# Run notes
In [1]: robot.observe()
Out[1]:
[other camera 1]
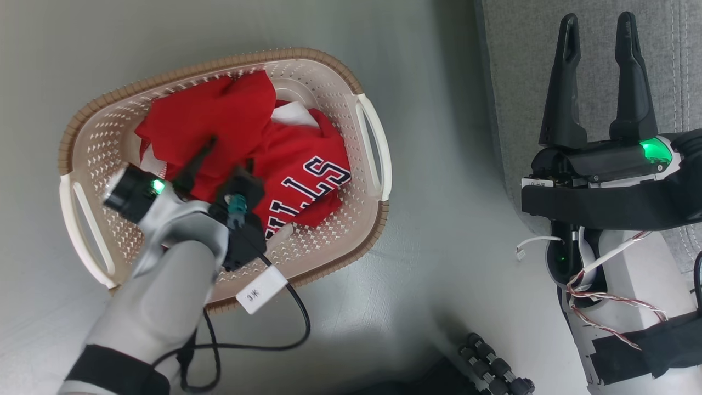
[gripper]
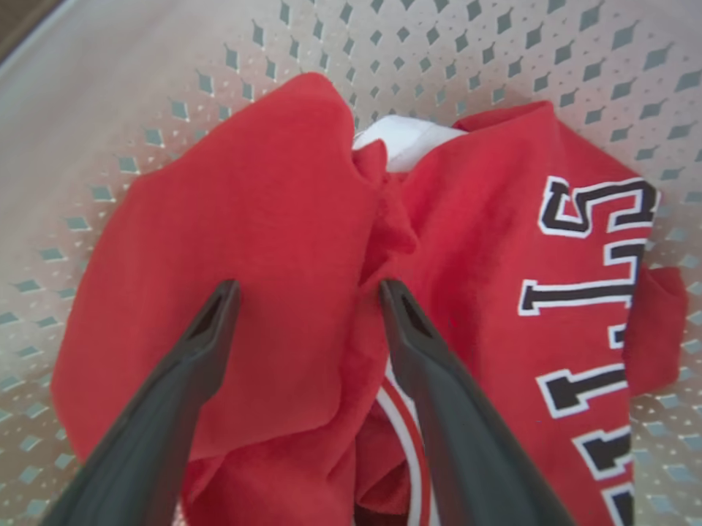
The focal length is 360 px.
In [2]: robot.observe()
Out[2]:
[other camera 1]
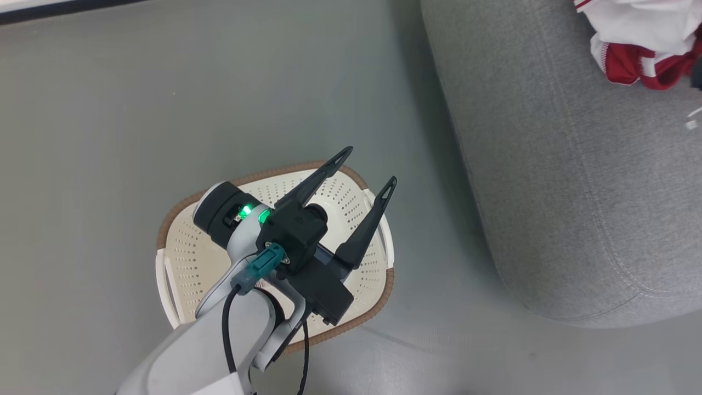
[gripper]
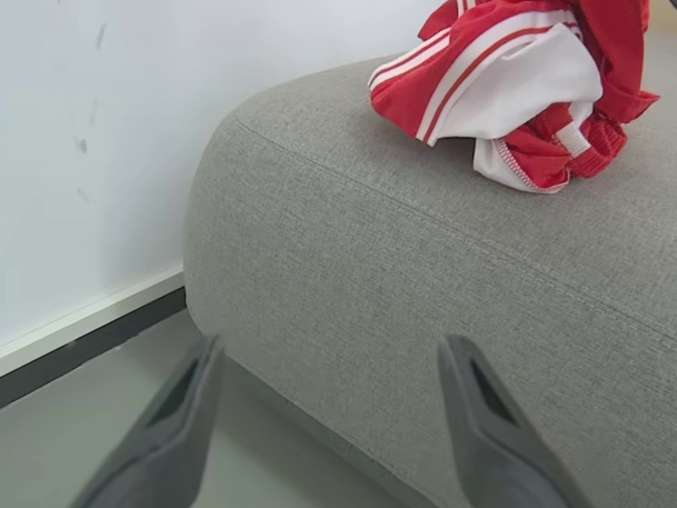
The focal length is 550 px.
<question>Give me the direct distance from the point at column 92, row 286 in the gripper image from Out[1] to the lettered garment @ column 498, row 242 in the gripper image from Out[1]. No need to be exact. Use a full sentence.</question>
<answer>As the crow flies, the point at column 92, row 286 in the gripper image from Out[1] to the lettered garment @ column 498, row 242 in the gripper image from Out[1] is 14 cm.</answer>
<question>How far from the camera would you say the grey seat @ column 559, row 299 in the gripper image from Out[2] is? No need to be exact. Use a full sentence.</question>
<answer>In camera coordinates, the grey seat @ column 559, row 299 in the gripper image from Out[2] has a depth of 34 cm.</answer>
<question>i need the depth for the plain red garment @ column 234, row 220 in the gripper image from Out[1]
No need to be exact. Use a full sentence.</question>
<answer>From the lens, the plain red garment @ column 234, row 220 in the gripper image from Out[1] is about 11 cm away.</answer>
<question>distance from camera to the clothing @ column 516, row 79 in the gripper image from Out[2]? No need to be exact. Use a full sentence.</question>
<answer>The z-distance from the camera to the clothing @ column 516, row 79 in the gripper image from Out[2] is 35 cm.</answer>
